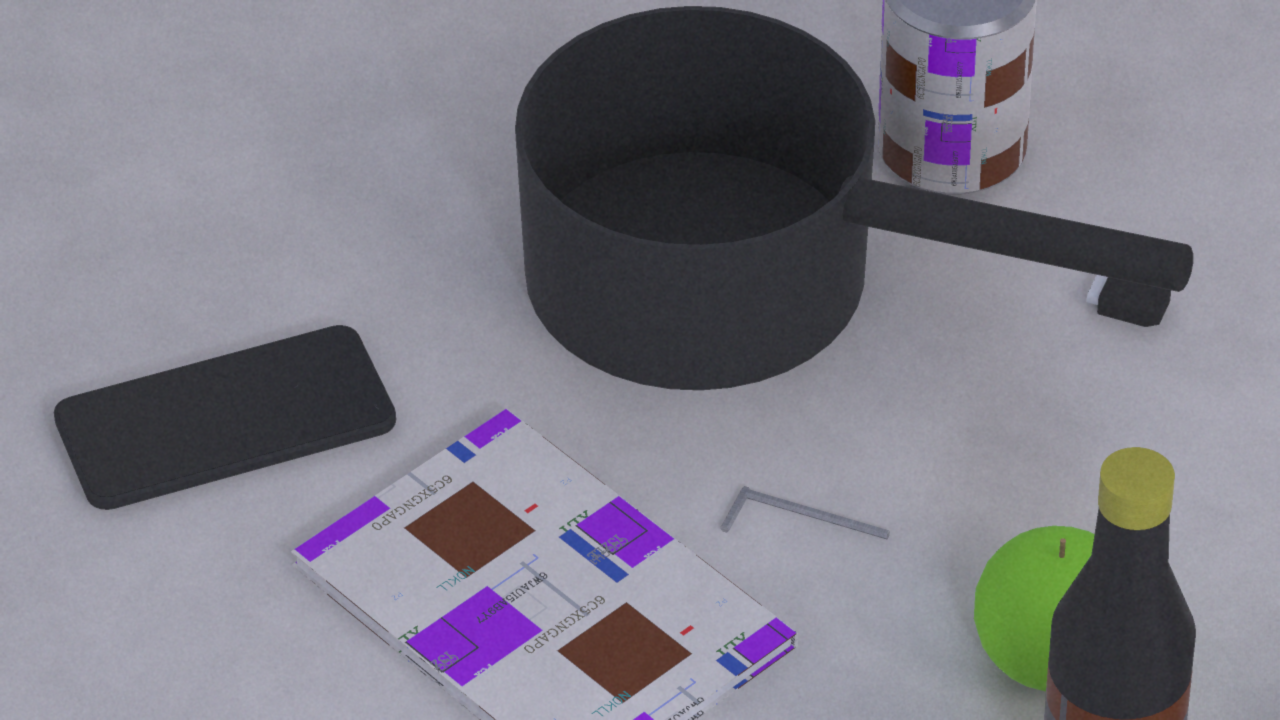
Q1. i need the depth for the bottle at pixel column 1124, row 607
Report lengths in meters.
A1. 2.08 metres.

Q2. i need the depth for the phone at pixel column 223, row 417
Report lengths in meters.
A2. 2.38 metres.

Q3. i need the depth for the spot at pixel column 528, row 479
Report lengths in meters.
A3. 2.35 metres.

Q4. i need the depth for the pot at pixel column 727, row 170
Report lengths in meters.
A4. 2.51 metres.

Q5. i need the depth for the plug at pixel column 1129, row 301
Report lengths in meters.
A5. 2.43 metres.

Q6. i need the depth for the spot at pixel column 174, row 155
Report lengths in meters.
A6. 2.52 metres.

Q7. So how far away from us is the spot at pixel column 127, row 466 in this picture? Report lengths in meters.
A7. 2.36 metres.

